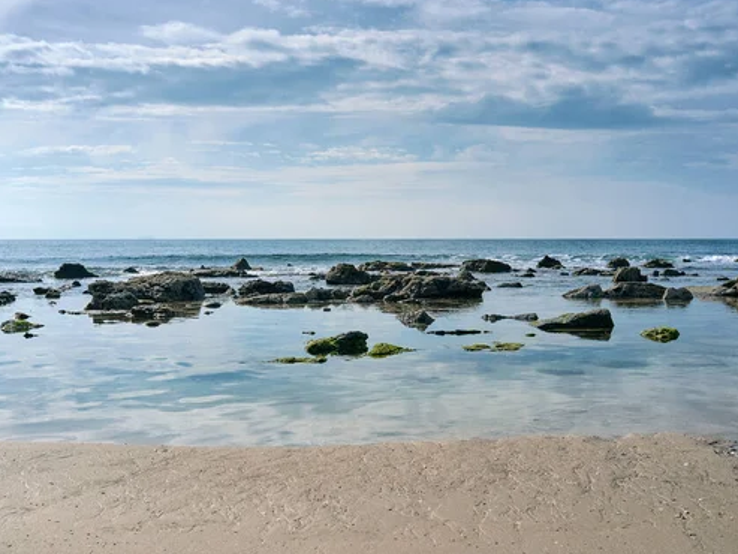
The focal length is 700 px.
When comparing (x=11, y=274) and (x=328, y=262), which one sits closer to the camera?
(x=11, y=274)

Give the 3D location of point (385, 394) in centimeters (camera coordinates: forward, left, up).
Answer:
(1122, -26, -188)

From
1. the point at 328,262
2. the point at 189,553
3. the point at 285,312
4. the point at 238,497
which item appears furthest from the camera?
the point at 328,262

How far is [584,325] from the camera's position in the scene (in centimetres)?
1845

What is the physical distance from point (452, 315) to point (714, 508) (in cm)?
1652

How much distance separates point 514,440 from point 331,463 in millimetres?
2296

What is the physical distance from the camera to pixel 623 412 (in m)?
9.99

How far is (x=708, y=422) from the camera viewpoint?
941cm

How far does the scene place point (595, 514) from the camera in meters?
6.35

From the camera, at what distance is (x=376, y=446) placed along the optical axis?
8.29 m

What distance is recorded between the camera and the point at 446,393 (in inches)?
442

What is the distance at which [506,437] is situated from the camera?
28.6 feet

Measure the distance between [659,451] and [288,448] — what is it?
168 inches

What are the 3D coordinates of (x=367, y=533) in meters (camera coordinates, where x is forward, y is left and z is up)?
(5.97, 0.01, -2.18)

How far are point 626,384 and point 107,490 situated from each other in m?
8.49

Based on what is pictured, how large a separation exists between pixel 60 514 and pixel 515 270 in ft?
160

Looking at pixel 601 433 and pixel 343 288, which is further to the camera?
pixel 343 288

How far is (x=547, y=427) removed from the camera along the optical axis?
9266 millimetres

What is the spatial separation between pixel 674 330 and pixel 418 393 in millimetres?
9289

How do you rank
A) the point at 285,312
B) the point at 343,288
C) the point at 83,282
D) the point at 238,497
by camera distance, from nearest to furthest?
the point at 238,497, the point at 285,312, the point at 343,288, the point at 83,282

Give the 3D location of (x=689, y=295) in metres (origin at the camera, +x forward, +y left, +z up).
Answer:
(28.33, -12.87, -0.75)

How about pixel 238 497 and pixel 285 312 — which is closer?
pixel 238 497

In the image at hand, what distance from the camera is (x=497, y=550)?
567 centimetres
